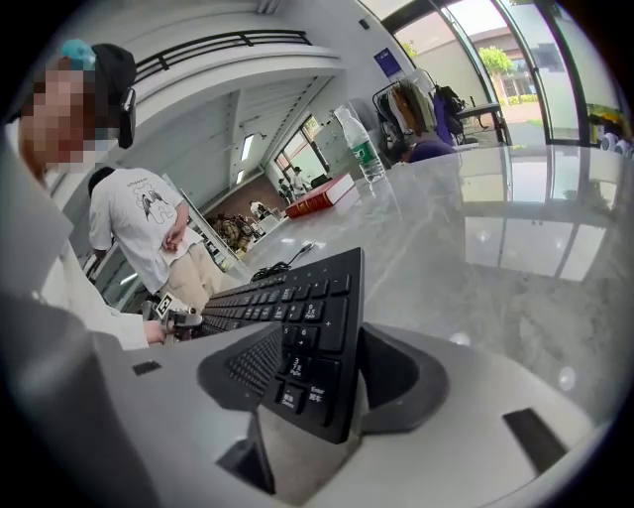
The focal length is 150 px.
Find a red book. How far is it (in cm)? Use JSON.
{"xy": [327, 194], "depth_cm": 43.2}
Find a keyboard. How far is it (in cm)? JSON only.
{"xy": [315, 301], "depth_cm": 11.7}
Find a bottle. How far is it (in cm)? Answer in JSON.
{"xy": [358, 138], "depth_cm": 35.7}
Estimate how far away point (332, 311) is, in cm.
10.6
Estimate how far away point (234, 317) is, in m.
0.158
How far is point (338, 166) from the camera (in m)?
3.106
